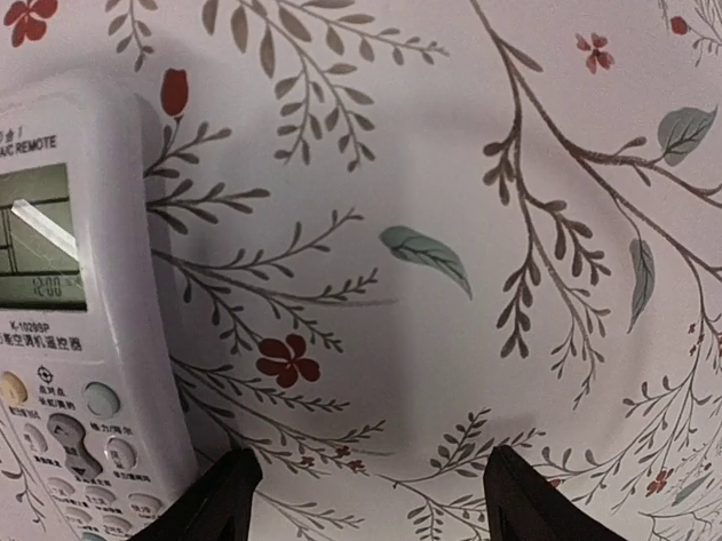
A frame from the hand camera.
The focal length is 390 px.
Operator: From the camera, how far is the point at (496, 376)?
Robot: Depth: 3.7 inches.
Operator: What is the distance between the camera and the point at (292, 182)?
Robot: It's roughly 2.9 inches from the lens.
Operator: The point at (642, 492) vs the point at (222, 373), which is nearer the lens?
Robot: The point at (222, 373) sits closer.
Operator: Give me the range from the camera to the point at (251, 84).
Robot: 2.6 inches or so.
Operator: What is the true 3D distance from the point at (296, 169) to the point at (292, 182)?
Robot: Approximately 0.1 inches.
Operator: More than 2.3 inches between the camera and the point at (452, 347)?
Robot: Yes.
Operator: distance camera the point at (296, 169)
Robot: The point at (296, 169) sits about 2.9 inches away.
